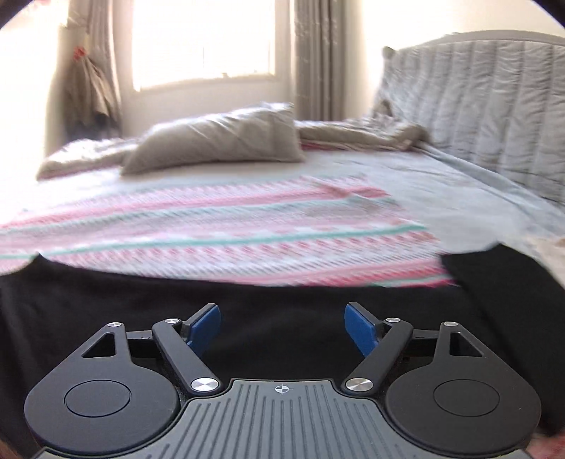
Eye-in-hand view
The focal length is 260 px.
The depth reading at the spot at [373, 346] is 9.2 cm.
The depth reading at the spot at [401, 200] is 55.1 cm.
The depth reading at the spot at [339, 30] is 177.1 cm.
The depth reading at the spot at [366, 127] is 120.6 cm.
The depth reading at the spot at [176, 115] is 206.8 cm.
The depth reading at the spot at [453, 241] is 39.7 cm.
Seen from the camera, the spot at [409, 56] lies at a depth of 104.1 cm.
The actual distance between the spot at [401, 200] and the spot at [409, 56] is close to 112.7 cm.
